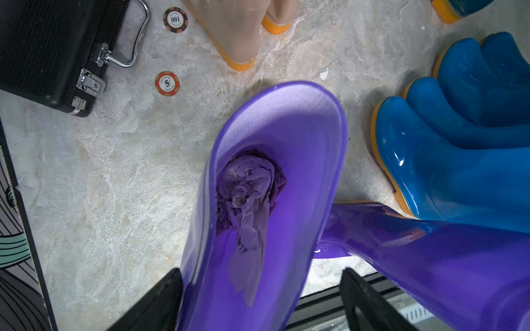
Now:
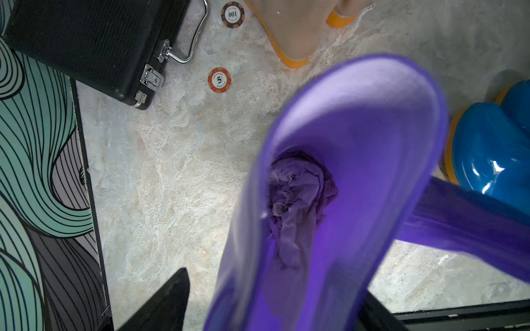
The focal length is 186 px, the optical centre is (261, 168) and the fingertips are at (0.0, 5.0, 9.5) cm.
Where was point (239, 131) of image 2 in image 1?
[192, 133]
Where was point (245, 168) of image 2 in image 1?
[201, 168]
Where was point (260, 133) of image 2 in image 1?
[213, 134]
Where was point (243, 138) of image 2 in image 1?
[197, 139]
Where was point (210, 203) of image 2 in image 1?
[168, 207]
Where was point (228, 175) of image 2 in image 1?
[185, 177]
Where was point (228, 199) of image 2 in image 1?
[188, 201]
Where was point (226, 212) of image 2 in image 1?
[186, 214]
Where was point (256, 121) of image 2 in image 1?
[209, 122]
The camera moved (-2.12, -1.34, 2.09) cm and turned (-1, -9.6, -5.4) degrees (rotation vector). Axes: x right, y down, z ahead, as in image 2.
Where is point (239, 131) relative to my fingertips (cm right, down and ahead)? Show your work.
In image 1: (192, 133)
Lens distortion: small
Without the rotation = (192, 133) rotated by (1, 9.6, 5.4) degrees = (229, 127)
Shift in x = 229 - 239 = -10 px
Pixels from centre = 229 - 261 = -32 px
Depth = (focal length * move right - pixels from centre * move ahead) / shift = (186 * (-2.12) - (-32) * 2.09) / (-10) = (-394.32 - (-66.88)) / (-10) = -327.44 / (-10) = 32.7 cm
Right of the camera ≈ -3.9 cm
Down from the camera ≈ -6.1 cm
From the fingertips = (right, down, depth) - fingertips = (-3.9, -6.1, 32.7) - (0.0, 5.0, 9.5) = (-3.9, -11.1, 23.2) cm
Would closing now pinch that exact spot? no
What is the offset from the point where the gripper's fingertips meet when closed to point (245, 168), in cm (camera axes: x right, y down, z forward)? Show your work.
In image 1: (201, 168)
Lens distortion: small, but non-square pixels can throw off triangulation
Depth ≈ 33.6 cm
Right of the camera = (x - centre x) * depth / focal length = (245 - 261) * 33.6 / 186 = -2.9 cm
Down from the camera = (y - centre y) * depth / focal length = (168 - 168) * 33.6 / 186 = 0.0 cm
From the fingertips = (right, down, depth) - fingertips = (-2.9, 0.0, 33.6) - (0.0, 5.0, 9.5) = (-2.9, -5.0, 24.1) cm
Would closing now pinch that exact spot? no
